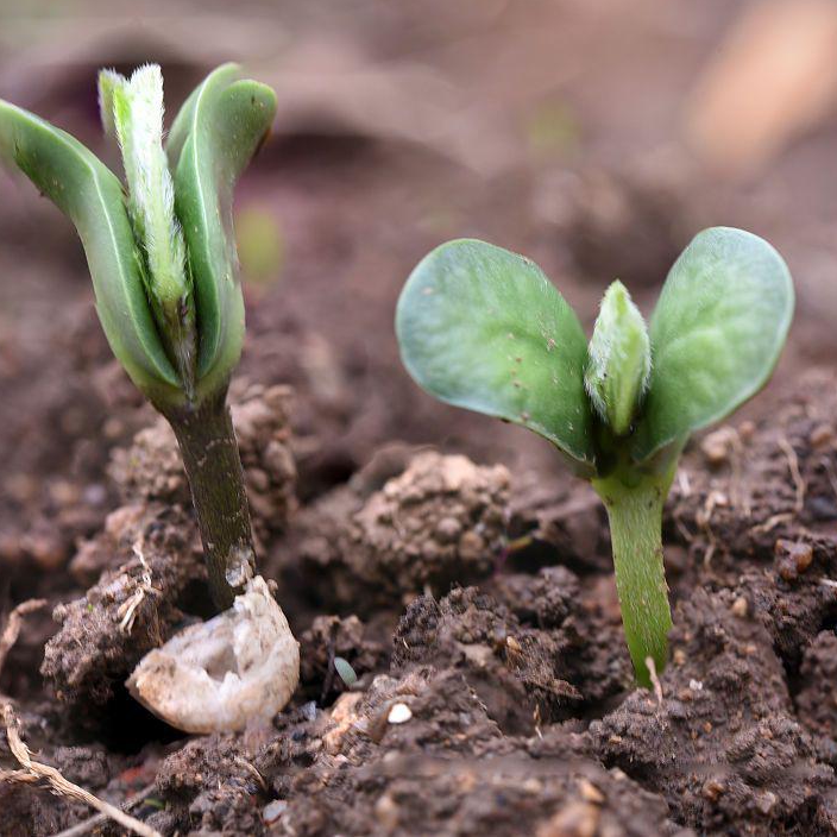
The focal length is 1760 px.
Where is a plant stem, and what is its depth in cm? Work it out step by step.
Location: (640, 561)
Edge pixels: (631, 471), (649, 685)
Size in pixels = sqrt((649 - 631)**2 + (685 - 471)**2) = 215 px
Actual size ~ 1.3 cm
Distance = focal length * actual size / size in pixels = 1760 * 1.3 / 215 = 10.6 cm
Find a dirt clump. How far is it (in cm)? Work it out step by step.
Location: (407, 533)
Edge pixels: (303, 576), (509, 488)
Size in pixels = sqrt((509 - 303)**2 + (576 - 488)**2) = 224 px
Actual size ~ 1.6 cm
Distance = focal length * actual size / size in pixels = 1760 * 1.6 / 224 = 12.6 cm
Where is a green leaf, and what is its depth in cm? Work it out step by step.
Location: (209, 207)
Edge pixels: (209, 395), (221, 67)
Size in pixels = sqrt((221 - 209)**2 + (395 - 67)**2) = 328 px
Actual size ~ 1.9 cm
Distance = focal length * actual size / size in pixels = 1760 * 1.9 / 328 = 10.2 cm
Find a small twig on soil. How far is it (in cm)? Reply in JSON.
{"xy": [17, 746], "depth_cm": 10.8}
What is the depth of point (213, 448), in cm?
10.9
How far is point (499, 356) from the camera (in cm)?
10.1
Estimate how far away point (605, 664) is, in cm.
11.8
